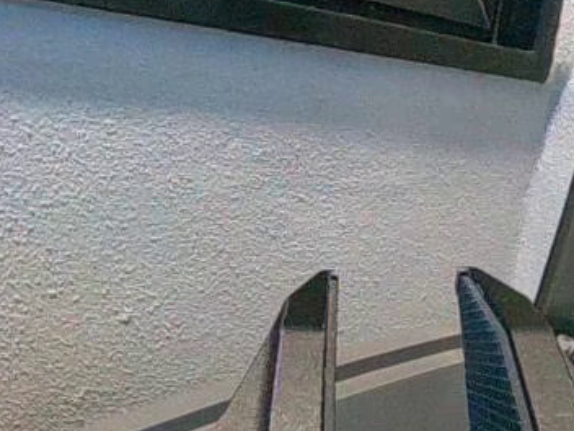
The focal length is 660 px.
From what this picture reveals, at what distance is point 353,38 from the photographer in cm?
45.3

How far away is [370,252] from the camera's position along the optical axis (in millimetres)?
520

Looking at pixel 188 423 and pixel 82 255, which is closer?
pixel 188 423

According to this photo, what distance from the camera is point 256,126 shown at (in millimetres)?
441

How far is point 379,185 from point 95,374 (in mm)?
243

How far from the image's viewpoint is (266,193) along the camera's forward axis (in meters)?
0.457

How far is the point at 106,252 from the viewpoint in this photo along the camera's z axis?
40.7 centimetres

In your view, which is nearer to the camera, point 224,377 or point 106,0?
point 106,0

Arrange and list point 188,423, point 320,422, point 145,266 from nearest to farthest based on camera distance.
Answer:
point 320,422
point 188,423
point 145,266

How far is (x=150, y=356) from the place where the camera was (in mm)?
440

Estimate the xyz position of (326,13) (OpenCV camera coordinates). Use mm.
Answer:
(27, -134, 437)

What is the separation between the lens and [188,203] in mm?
427

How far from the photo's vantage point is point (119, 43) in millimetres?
382

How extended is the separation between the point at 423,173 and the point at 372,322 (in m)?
0.128

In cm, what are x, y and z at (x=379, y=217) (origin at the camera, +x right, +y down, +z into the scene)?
(7.3, 0.2, 51.7)

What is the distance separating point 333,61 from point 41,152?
203mm

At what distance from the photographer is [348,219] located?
50.0 cm

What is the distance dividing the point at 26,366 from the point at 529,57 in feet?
1.483

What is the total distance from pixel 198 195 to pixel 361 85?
0.480 ft

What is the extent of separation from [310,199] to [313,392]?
1.318 feet

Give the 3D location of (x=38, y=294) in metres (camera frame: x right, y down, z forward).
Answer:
(-0.142, 0.045, 0.392)

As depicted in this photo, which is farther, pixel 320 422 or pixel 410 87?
pixel 410 87

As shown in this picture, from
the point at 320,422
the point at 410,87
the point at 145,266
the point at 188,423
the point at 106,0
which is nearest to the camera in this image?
the point at 320,422
